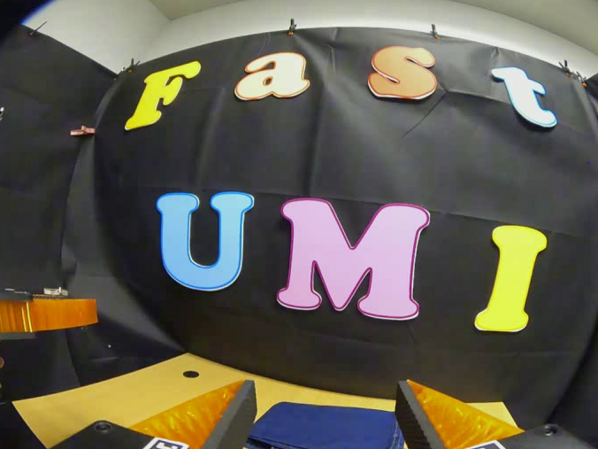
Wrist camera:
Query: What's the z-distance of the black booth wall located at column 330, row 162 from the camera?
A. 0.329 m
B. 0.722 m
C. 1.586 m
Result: B.
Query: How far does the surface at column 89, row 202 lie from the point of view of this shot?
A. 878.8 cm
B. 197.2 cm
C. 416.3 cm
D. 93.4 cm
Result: D.
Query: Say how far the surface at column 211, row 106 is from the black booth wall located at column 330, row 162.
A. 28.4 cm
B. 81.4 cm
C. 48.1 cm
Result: C.
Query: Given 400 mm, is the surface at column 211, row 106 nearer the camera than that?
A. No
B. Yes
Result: A.
